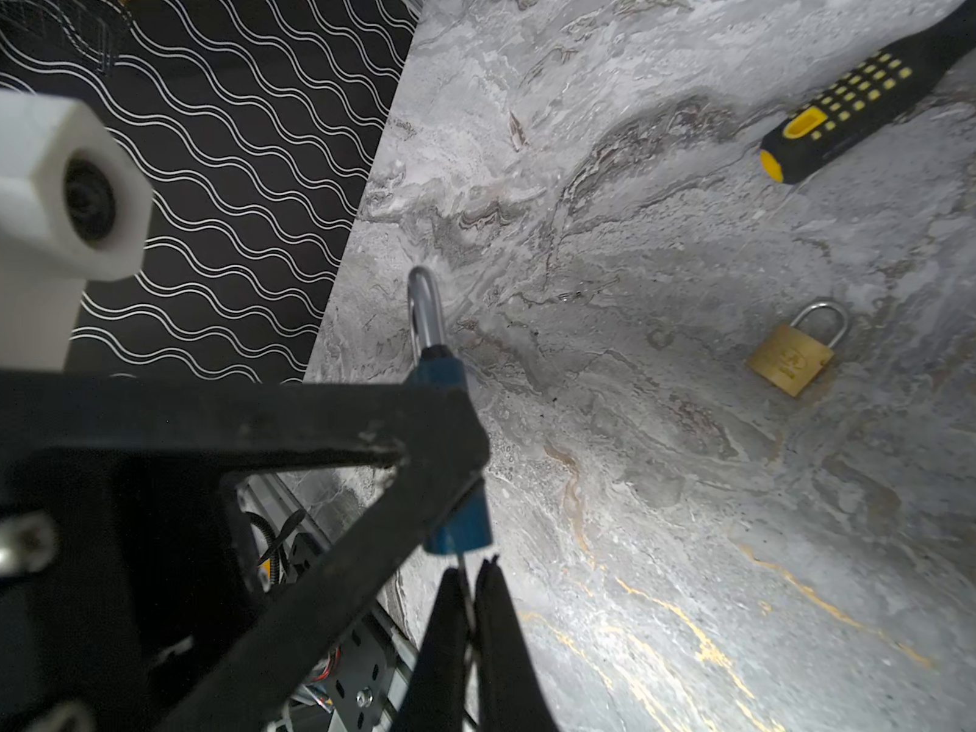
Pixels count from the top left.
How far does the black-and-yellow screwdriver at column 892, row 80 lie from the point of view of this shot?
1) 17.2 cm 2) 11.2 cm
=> 1
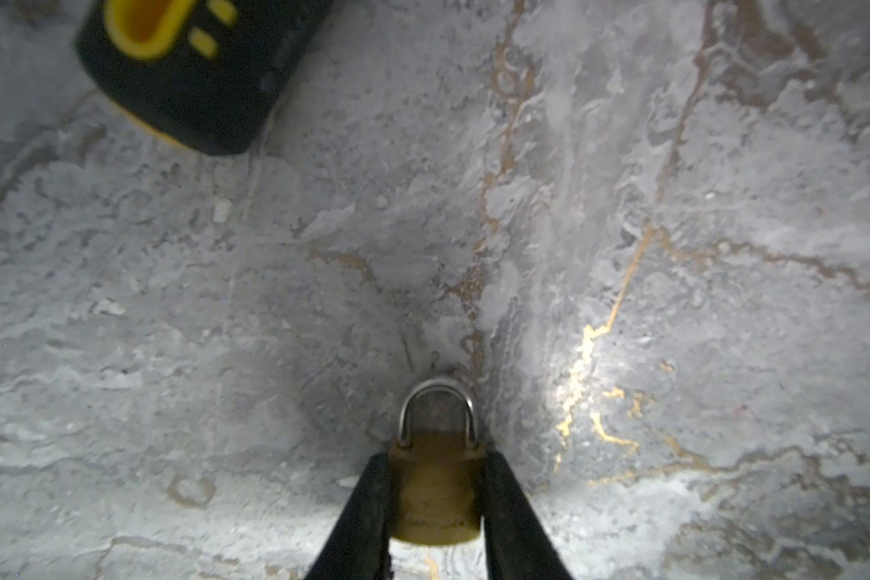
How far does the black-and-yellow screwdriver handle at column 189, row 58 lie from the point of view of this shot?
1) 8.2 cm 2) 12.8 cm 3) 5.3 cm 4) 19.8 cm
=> 3
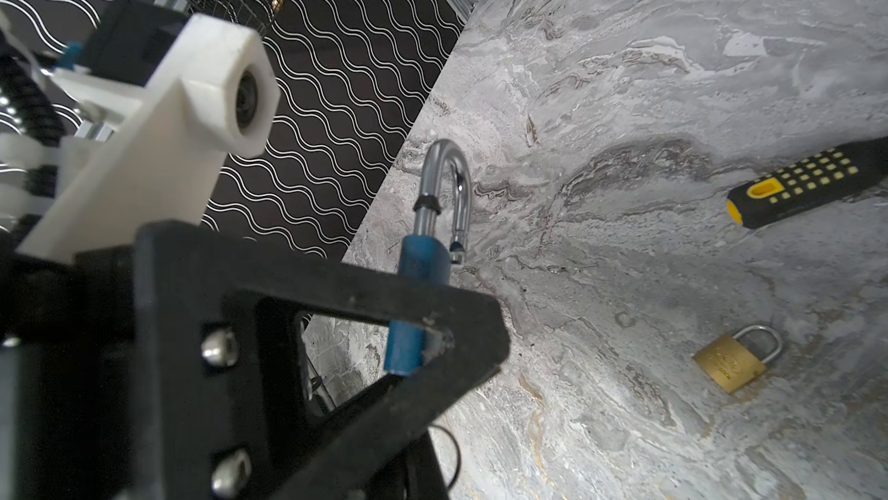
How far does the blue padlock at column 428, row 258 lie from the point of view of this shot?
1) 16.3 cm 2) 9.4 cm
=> 2
